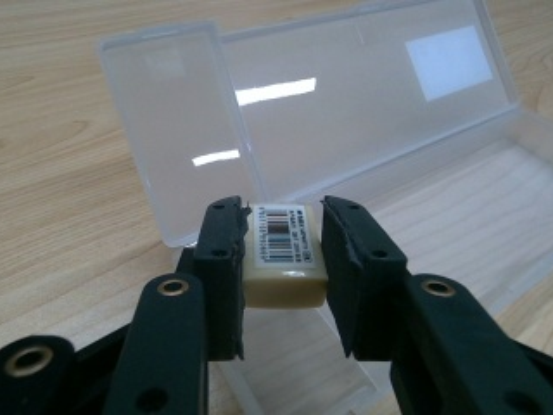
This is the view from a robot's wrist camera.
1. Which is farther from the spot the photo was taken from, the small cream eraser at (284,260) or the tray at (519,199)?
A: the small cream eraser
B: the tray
B: the tray
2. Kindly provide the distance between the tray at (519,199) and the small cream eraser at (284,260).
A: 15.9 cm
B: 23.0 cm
A: 15.9 cm
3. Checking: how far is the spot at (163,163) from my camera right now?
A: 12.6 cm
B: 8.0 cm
A: 12.6 cm
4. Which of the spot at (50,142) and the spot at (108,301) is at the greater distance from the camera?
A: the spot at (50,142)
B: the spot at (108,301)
A: the spot at (50,142)
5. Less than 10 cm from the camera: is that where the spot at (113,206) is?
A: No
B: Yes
A: No
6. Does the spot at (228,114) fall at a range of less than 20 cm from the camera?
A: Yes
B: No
A: Yes
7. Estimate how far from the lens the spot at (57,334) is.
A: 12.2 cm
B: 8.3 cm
A: 12.2 cm
